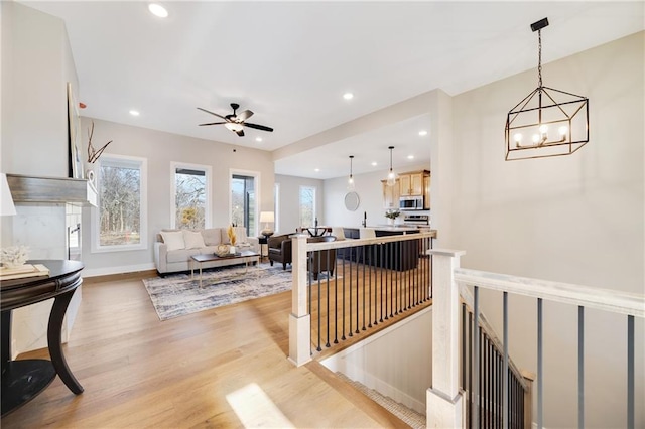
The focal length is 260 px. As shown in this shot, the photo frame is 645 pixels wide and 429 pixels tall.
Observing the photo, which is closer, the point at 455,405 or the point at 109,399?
the point at 455,405

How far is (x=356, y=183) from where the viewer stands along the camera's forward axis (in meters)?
9.50

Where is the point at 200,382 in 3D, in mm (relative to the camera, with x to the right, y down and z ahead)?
(-907, 1243, 1897)

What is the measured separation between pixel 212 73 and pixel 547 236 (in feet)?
15.0

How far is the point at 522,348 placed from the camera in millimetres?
3311

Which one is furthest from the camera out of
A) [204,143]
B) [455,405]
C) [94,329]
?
[204,143]

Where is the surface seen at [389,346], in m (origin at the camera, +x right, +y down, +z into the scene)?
(0.79, 1.56, 3.01)

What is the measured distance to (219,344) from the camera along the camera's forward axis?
2402 millimetres

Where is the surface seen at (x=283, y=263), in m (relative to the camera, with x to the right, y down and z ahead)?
(-0.80, 1.00, 5.25)

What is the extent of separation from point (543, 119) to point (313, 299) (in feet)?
12.3

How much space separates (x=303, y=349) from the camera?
7.04 feet

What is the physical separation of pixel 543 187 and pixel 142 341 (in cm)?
469

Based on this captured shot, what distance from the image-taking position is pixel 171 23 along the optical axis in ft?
7.95

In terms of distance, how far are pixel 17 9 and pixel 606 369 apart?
671 centimetres

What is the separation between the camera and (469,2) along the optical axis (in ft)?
7.14

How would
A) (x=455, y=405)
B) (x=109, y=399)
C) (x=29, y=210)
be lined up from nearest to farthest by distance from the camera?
(x=455, y=405) < (x=109, y=399) < (x=29, y=210)

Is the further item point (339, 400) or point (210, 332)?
point (210, 332)

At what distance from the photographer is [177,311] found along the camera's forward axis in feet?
10.3

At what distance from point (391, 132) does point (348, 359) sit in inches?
147

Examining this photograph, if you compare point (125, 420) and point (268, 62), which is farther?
point (268, 62)

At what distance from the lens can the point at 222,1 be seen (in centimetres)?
217

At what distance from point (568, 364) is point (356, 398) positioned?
114 inches

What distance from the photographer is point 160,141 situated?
541 centimetres
